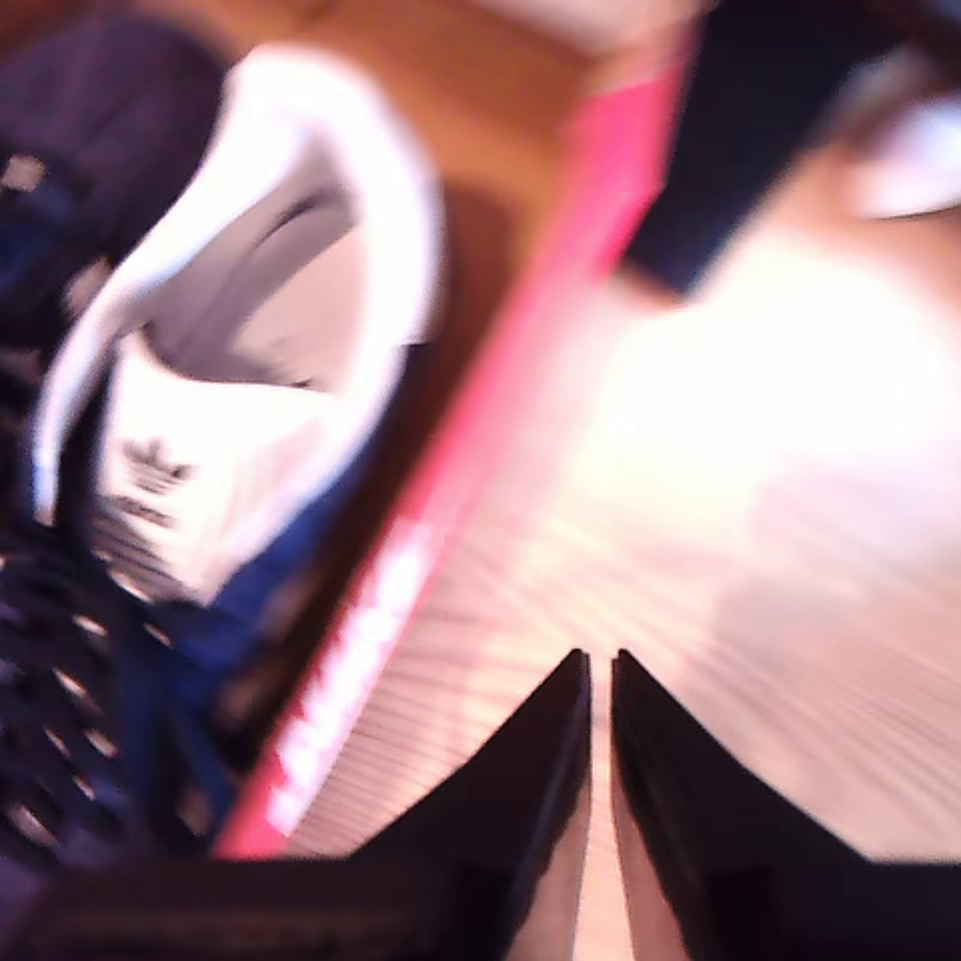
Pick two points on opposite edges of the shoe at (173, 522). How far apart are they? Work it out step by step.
True span ~ 7.5 cm
Edges: (32, 465), (299, 574)
Span in pixels = sqrt((299 - 32)**2 + (574 - 465)**2) = 288 px
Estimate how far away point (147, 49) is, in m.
0.273
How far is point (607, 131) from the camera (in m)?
0.234
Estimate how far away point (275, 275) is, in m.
0.287
